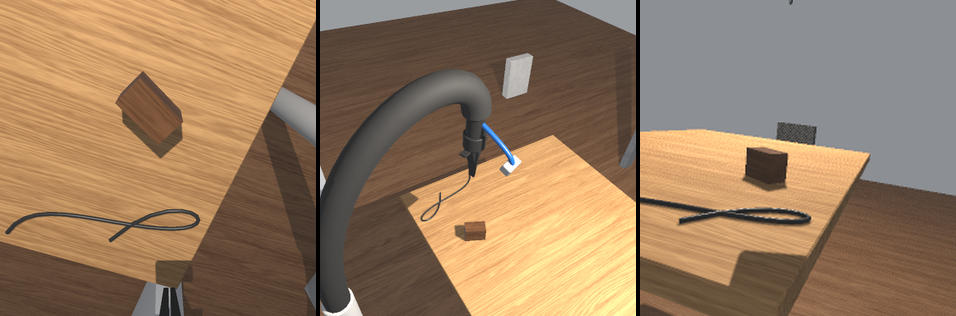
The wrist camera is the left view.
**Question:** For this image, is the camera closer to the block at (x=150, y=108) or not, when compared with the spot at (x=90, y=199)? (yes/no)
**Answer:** yes

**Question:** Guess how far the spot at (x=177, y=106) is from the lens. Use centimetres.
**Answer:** Along the camera's viewing axis, the spot at (x=177, y=106) is 41.1 centimetres out.

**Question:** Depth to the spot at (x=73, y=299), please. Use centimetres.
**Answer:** The spot at (x=73, y=299) lies at roughly 184.7 centimetres from the camera.

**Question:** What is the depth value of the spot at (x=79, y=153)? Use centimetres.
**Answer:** From the lens, the spot at (x=79, y=153) is about 44.1 centimetres away.

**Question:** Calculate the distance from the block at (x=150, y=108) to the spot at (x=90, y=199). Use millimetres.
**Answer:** The segment joining the block at (x=150, y=108) and the spot at (x=90, y=199) has a length of 190 millimetres.

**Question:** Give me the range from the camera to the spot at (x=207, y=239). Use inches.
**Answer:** From where the picture was taken, the spot at (x=207, y=239) is about 65.2 inches away.

